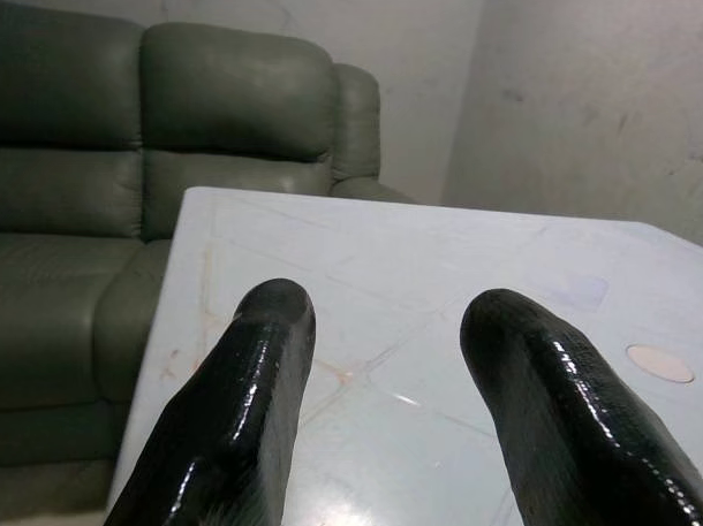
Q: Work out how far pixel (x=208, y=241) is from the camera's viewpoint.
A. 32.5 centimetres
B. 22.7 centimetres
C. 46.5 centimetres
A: C.
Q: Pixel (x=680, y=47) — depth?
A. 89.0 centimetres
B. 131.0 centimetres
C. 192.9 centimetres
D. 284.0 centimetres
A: A.
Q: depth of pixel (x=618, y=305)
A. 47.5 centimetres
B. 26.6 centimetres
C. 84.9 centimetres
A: A.
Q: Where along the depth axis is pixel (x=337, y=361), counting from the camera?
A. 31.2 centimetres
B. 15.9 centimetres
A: A.
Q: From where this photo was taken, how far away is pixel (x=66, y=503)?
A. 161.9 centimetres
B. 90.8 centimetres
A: B.
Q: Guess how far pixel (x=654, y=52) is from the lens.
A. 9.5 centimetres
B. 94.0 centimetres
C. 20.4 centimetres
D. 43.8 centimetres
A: B.
